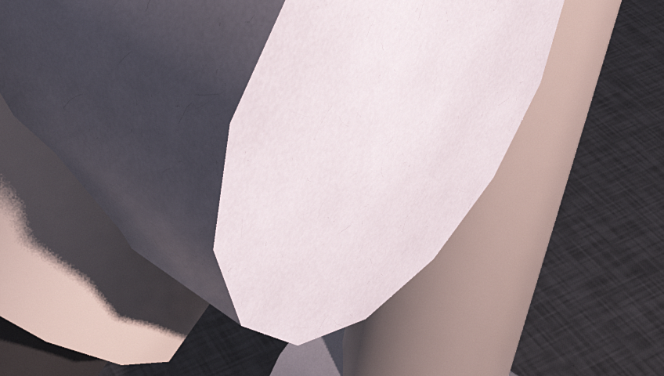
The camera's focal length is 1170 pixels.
Operator: Which object has the greater depth, the point at (273, 353) or the point at (527, 23)? Answer in a sentence.
Robot: Of the point at (273, 353) and the point at (527, 23), the one sitting further away is the point at (273, 353).
Operator: What distance separates the point at (375, 9) from the camera? In centimeters, please. Answer in a sentence.
Robot: The camera sees the point at (375, 9) at a depth of 19.6 centimeters.
Operator: For this image, determine the depth of the point at (184, 262). In centimeters, please. Answer in a sentence.
Robot: In camera coordinates, the point at (184, 262) has a depth of 20.7 centimeters.
Operator: Figure out the depth difference between the point at (333, 359) and the closer point at (293, 251)
In centimeters, please. Answer in a sentence.
Robot: The point at (333, 359) is more remote from the camera than the point at (293, 251) by 35.9 centimeters.
